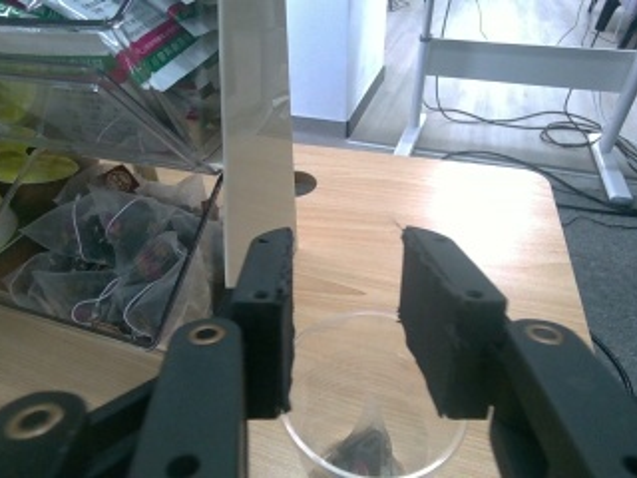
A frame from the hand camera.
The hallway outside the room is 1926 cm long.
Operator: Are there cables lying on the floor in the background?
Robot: Yes, there are.
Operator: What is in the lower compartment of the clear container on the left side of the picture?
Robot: It holds several mesh tea bags with strings.
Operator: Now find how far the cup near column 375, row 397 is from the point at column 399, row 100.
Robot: Approximately 83.2 inches
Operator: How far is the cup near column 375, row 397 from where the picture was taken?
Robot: Approximately 9.9 inches
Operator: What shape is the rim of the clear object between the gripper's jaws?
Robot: Round.
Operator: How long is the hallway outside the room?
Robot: 1926 cm.
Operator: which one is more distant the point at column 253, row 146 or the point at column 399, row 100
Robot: The point at column 399, row 100
